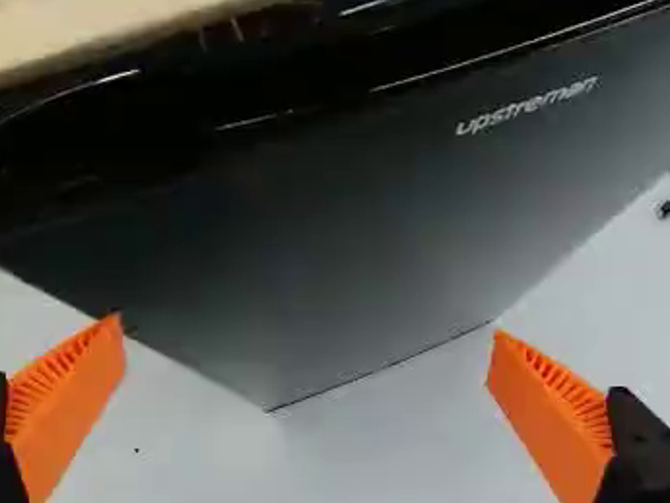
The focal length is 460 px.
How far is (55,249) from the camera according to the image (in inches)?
6.98

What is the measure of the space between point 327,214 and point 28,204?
131 millimetres

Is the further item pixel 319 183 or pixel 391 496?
pixel 391 496

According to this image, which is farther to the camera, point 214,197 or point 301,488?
point 301,488

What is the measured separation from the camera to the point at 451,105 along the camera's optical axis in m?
0.19

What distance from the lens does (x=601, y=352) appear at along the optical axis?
0.92m

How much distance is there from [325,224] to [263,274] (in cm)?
5.5

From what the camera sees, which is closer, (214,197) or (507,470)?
(214,197)

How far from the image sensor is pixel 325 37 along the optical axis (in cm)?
16.1

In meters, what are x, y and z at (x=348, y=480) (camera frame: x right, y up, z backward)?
(0.021, -0.398, -0.819)

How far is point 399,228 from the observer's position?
29.2 centimetres

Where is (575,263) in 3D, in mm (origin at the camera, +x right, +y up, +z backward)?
(498, -25, -994)

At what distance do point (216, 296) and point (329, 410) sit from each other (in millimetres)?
642

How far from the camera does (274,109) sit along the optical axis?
166 mm

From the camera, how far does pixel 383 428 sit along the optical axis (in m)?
0.85

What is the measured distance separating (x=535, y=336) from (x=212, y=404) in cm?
63.1

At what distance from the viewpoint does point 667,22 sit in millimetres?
204
